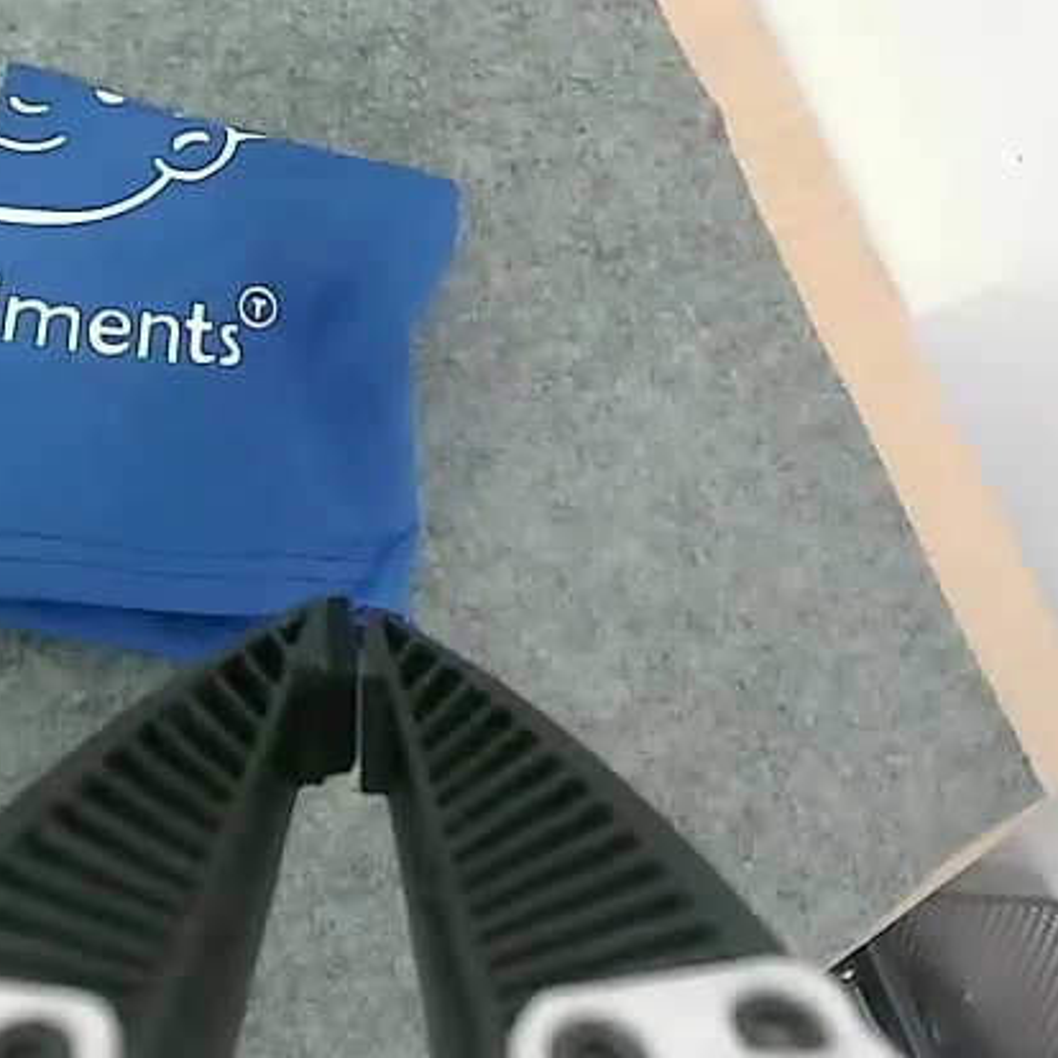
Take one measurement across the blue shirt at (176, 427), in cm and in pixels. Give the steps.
True size ≈ 15.5 cm
Edge pixels: (134, 649), (234, 129)
Size in pixels = sqrt((234 - 134)^2 + (649 - 129)^2) = 530 px
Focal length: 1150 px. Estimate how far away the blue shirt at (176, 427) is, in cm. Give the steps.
Distance = focal length * true size / size in pixels = 1150 * 15.5 / 530 = 33.6 cm
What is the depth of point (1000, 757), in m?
0.416
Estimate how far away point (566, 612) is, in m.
0.369
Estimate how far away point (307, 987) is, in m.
0.309
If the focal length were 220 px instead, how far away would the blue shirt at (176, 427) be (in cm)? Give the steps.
Distance = focal length * true size / size in pixels = 220 * 15.5 / 530 = 6.4 cm
